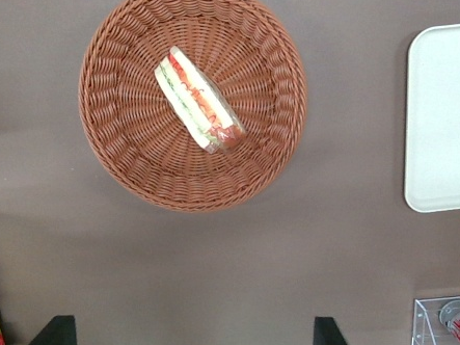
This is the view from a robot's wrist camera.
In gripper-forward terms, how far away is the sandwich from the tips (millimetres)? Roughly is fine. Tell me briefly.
330 mm ahead.
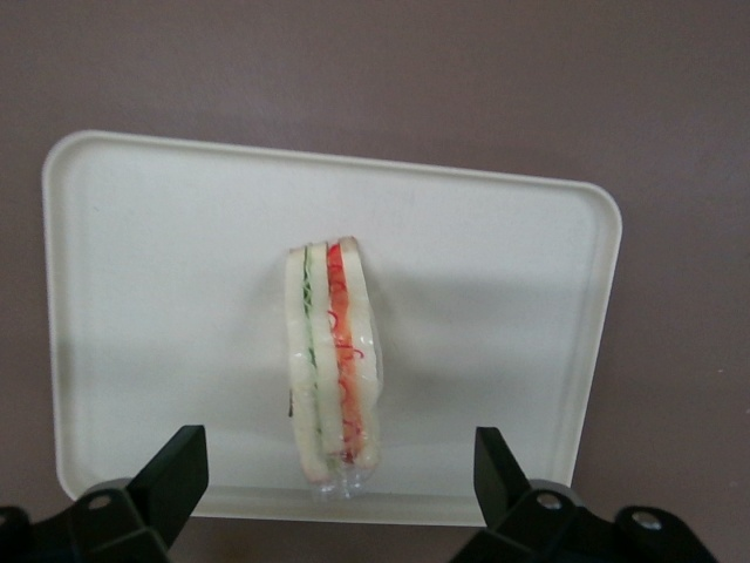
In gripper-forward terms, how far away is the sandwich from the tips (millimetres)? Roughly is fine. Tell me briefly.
97 mm ahead.
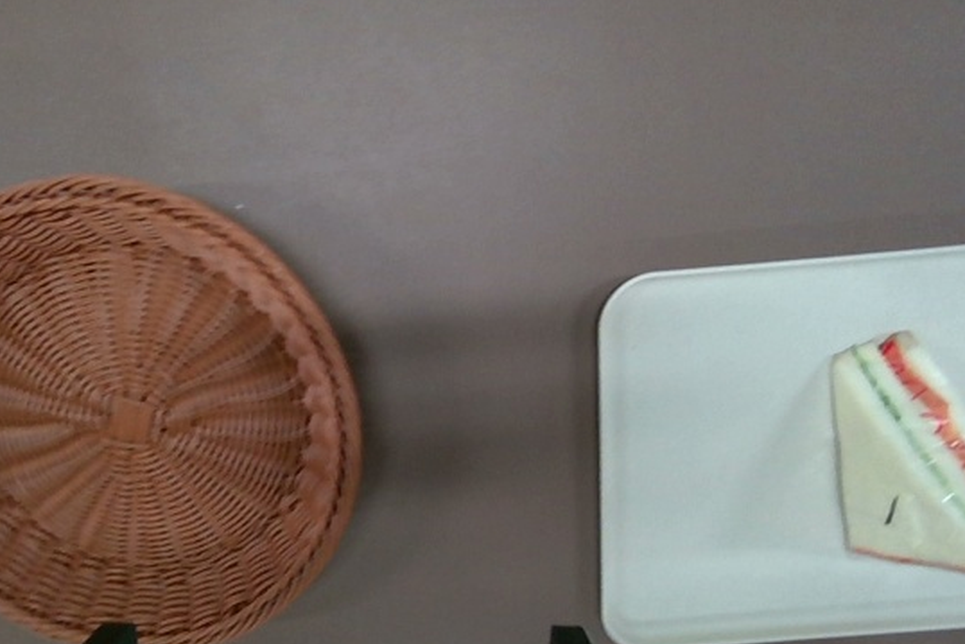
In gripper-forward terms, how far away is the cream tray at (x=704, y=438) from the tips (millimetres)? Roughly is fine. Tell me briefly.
294 mm ahead.
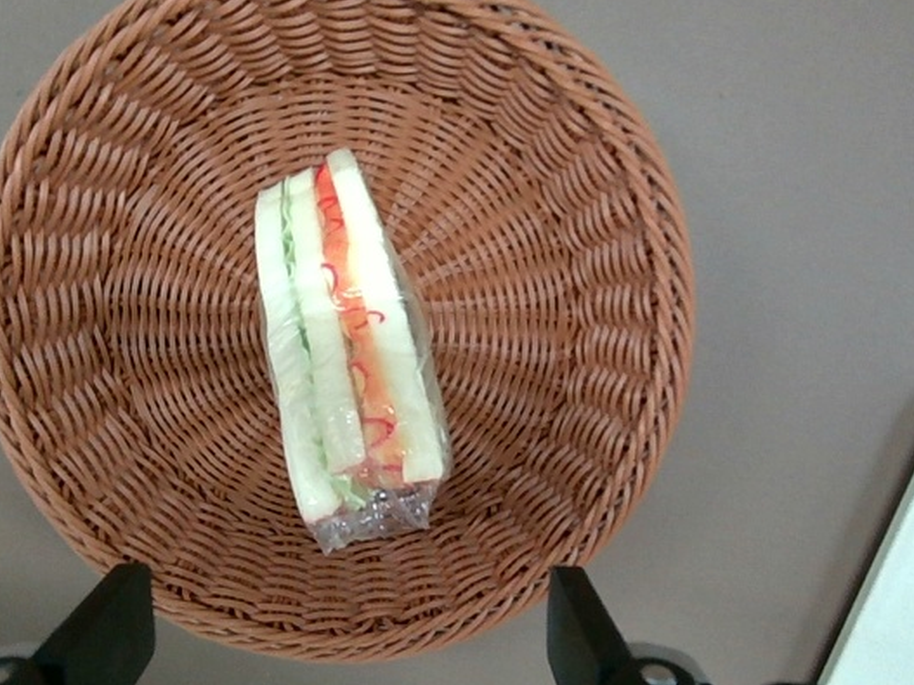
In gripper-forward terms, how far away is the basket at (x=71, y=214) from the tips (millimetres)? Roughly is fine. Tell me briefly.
137 mm ahead.
